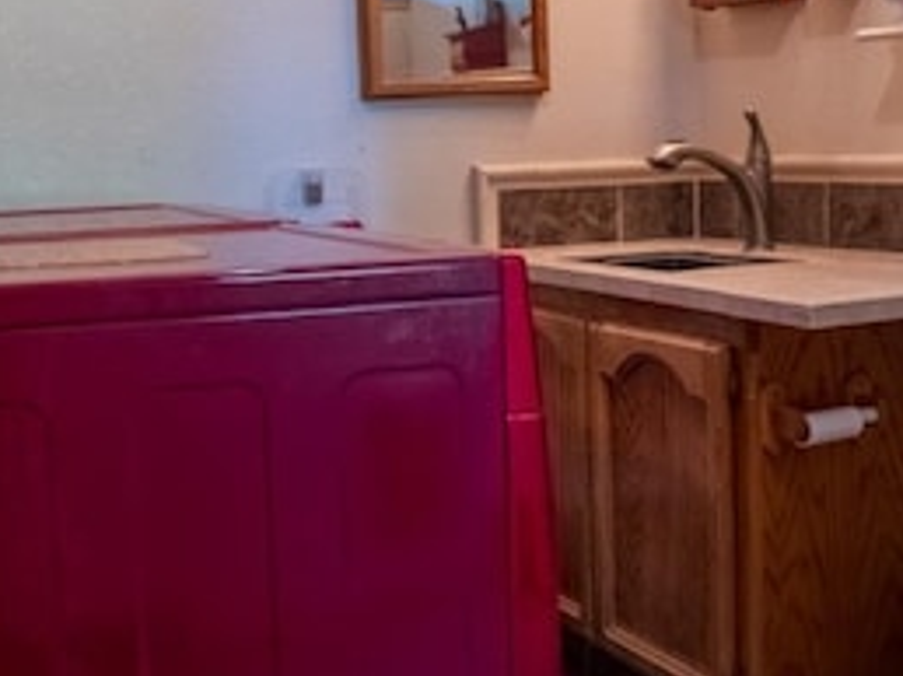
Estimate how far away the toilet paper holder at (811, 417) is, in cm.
225.0
